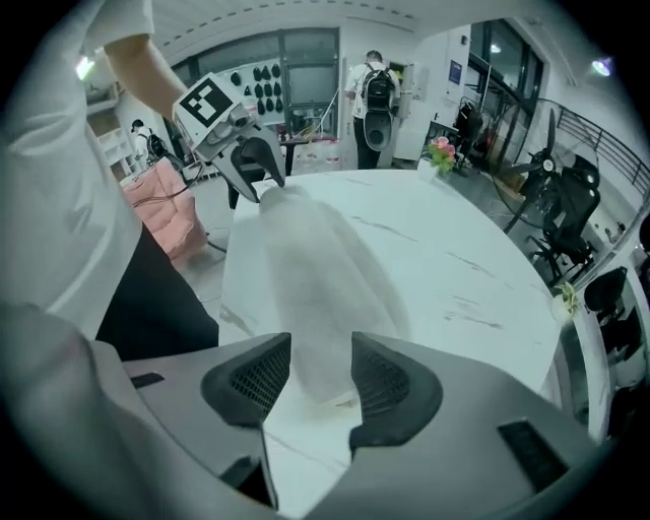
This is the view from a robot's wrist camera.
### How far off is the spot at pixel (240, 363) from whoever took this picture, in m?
0.062

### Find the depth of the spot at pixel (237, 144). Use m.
0.187

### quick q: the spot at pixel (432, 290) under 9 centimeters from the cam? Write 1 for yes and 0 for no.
0

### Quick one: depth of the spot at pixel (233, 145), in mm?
185

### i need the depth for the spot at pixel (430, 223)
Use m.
0.296

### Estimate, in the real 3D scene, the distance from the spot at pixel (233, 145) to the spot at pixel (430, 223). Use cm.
40.2

